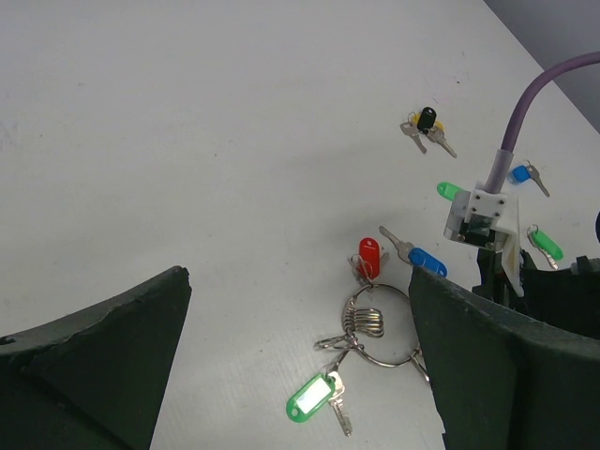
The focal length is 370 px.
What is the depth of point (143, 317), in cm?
10.6
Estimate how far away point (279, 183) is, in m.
0.409
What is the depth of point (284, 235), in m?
0.381
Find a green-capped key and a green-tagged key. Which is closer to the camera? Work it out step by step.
Green-capped key: at (446, 189), depth ≈ 46.7 cm
Green-tagged key: at (317, 391), depth ≈ 31.8 cm
Compare the depths: 31.8 < 46.7
Closer to the camera: green-tagged key
